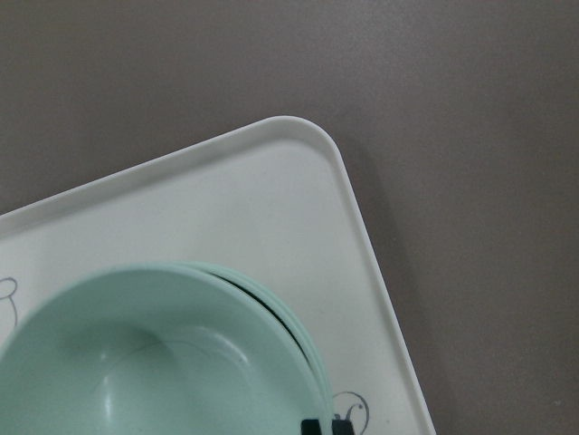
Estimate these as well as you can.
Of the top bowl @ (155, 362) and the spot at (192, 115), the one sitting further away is the spot at (192, 115).
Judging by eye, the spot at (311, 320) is 0.234 m from the camera.
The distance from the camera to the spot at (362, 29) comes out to 0.249 m.
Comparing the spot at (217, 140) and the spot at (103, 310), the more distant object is the spot at (217, 140).
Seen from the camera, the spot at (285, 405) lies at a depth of 0.205 m.
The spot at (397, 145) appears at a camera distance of 0.240 m.
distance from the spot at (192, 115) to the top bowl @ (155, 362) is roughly 0.145 m
